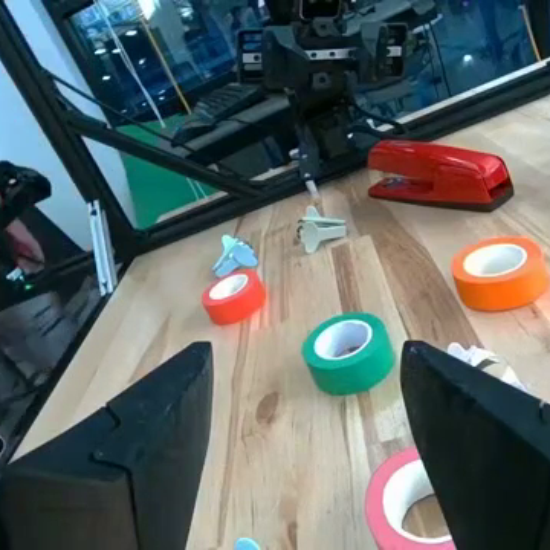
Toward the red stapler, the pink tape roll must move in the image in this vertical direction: up.
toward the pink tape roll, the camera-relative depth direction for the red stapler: closer
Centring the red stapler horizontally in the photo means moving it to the left.
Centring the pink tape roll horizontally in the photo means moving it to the left.
